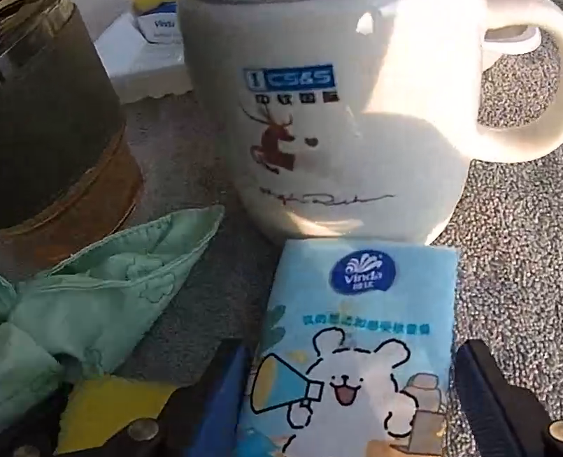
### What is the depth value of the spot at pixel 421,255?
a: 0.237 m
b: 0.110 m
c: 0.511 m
b: 0.110 m

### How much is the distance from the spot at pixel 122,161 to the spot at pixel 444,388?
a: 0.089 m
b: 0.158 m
b: 0.158 m

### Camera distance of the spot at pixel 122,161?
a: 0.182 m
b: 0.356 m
a: 0.182 m

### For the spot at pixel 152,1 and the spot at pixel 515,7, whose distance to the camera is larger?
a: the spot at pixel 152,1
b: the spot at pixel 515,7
a: the spot at pixel 152,1

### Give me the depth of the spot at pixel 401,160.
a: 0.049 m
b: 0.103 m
b: 0.103 m

